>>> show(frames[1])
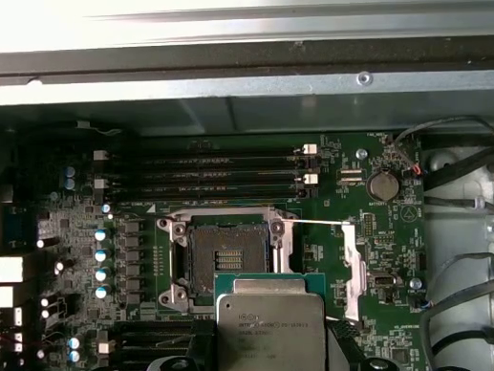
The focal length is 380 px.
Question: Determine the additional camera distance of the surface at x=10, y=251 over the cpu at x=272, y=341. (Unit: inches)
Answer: 4.9

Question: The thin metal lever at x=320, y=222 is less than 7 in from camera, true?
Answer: no

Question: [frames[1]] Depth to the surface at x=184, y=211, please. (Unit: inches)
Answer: 10.9

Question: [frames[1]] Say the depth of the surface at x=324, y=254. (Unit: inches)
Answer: 10.9

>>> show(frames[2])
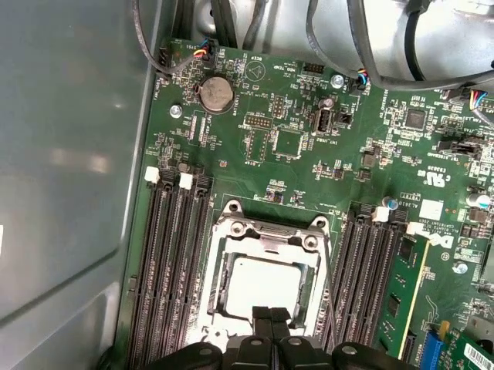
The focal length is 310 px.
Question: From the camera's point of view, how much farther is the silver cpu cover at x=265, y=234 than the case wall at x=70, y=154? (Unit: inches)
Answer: 2.6

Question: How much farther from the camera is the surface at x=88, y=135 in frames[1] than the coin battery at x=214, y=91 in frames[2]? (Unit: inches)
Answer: 3.2

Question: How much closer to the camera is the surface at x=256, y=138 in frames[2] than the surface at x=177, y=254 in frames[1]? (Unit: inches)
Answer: 3.4

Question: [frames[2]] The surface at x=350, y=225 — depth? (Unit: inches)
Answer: 7.4

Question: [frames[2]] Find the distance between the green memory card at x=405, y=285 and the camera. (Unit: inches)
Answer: 6.7

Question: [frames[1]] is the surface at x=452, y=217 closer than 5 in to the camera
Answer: no

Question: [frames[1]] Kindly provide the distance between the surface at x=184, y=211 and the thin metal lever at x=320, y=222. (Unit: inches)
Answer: 3.9

